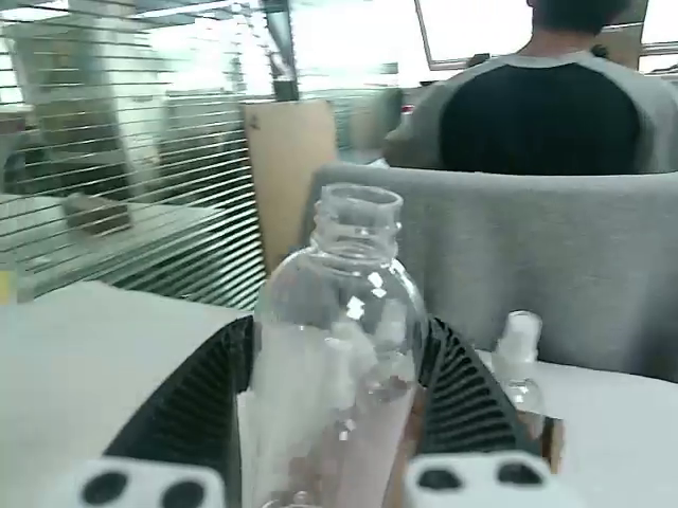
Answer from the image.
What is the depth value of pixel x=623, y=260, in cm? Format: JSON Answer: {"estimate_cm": 44.6}
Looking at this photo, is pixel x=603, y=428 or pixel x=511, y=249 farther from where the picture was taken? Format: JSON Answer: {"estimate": "pixel x=511, y=249"}
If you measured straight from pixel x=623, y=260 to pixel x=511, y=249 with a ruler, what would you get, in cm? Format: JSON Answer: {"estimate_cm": 9.9}
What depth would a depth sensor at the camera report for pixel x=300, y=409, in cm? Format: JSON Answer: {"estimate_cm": 12.7}
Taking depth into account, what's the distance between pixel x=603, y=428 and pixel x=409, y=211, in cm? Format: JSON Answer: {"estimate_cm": 27.0}
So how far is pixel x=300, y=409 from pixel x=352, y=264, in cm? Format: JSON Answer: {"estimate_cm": 4.1}
